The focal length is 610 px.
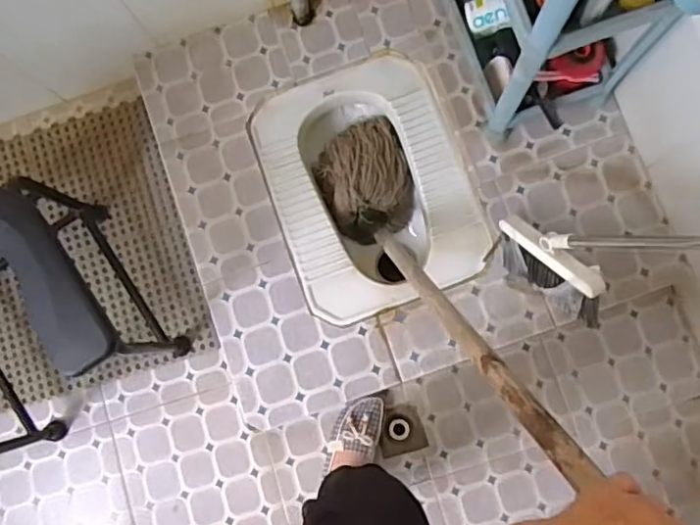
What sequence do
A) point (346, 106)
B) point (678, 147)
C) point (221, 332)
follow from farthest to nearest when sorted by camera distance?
point (346, 106)
point (221, 332)
point (678, 147)

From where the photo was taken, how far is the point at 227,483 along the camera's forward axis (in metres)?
1.244

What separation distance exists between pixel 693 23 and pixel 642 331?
0.584 metres

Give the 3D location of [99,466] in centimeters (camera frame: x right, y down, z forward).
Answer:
(-51.9, 42.4, 125.5)

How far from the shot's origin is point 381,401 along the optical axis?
1.210m

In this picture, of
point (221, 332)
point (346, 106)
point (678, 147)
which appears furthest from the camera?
point (346, 106)

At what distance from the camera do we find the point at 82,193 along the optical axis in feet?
4.396

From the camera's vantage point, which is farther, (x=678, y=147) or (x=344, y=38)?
(x=344, y=38)

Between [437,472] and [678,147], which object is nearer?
[678,147]

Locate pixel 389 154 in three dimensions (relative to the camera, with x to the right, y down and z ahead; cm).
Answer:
(8.0, -21.9, 122.7)

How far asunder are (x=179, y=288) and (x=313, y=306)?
322 mm

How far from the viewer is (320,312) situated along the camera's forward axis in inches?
45.63

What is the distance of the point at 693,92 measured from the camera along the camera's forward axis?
3.062 feet

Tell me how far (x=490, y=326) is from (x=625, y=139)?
45.1 centimetres

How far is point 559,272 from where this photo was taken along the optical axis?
1.022m

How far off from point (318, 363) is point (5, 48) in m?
0.842

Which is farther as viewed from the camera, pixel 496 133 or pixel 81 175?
pixel 81 175

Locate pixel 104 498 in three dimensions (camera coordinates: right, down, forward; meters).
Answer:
(-0.506, 0.486, 1.249)

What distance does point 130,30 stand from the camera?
1.229 metres

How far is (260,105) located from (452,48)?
40.7 centimetres

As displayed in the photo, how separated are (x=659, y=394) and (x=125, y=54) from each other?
1293 millimetres

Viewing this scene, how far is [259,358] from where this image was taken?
1.153 meters

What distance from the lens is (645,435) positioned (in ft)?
3.870
